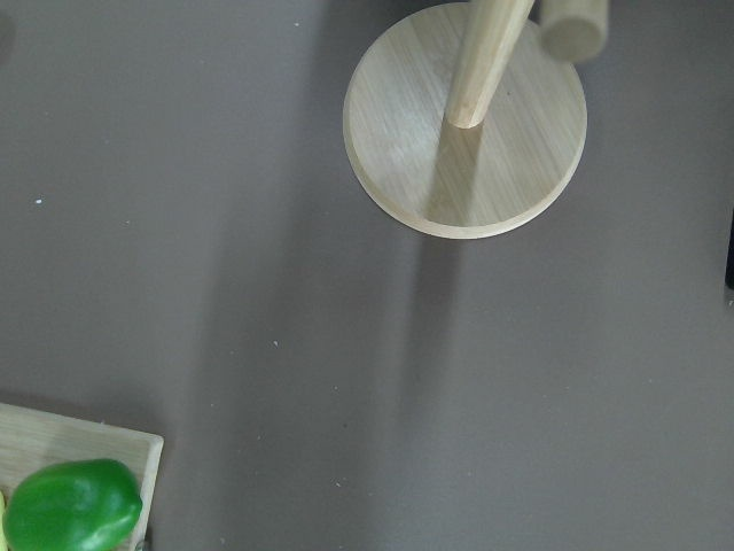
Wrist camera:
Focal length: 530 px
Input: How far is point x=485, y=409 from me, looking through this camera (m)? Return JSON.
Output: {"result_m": 0.312}
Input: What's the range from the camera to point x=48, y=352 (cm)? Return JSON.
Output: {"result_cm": 32.9}
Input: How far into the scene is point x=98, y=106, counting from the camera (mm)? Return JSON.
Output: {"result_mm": 347}
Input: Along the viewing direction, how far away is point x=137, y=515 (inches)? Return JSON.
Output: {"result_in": 10.8}
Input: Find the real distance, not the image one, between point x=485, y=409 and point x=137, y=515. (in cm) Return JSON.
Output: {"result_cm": 19.8}
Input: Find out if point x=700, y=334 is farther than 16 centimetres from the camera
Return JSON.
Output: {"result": true}
